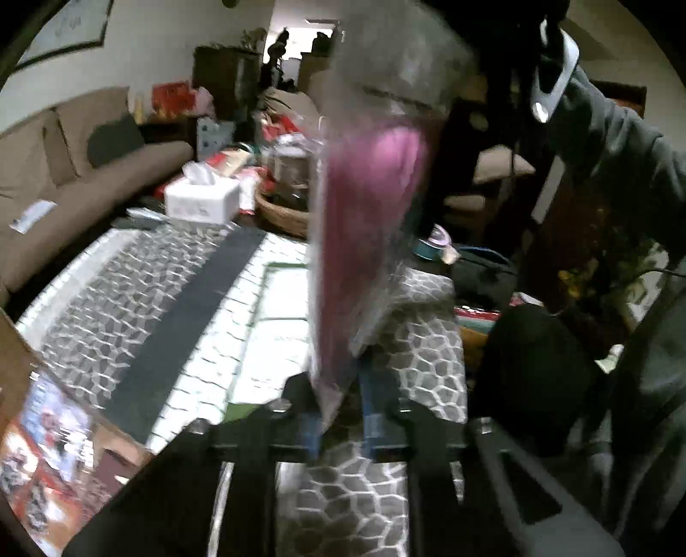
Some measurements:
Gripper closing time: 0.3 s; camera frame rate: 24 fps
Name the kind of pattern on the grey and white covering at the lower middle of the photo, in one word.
Cobblestone
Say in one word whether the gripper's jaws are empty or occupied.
Occupied
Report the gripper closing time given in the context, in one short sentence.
The gripper closing time is 0.3 s.
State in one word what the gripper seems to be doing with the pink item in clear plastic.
Holding
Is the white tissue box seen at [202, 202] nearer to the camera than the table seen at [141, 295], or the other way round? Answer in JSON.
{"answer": "table"}
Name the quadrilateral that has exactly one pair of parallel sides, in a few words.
A trapezoid (or trapezium)
